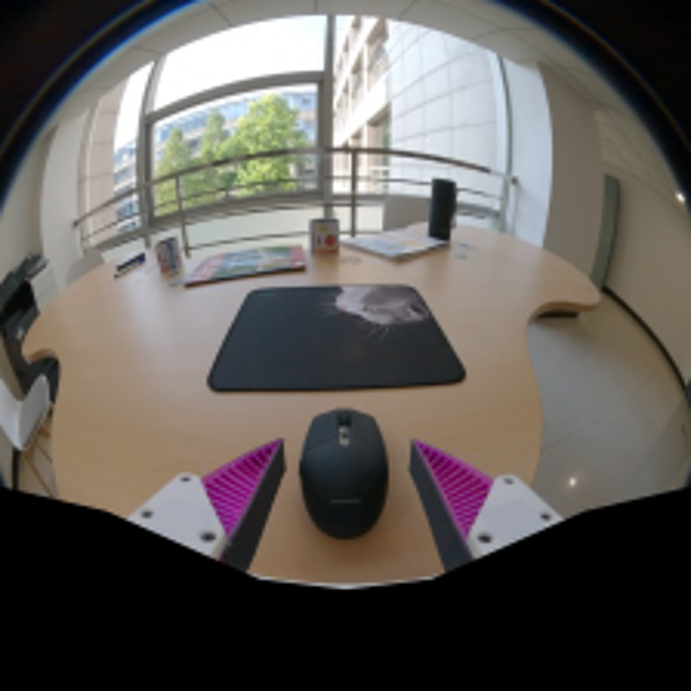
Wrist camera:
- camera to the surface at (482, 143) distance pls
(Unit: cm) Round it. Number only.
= 167
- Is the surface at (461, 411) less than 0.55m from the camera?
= Yes
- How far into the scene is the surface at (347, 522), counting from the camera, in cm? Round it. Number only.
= 14
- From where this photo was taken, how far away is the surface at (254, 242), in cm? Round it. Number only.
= 185
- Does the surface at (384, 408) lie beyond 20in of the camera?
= No
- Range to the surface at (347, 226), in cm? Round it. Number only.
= 189
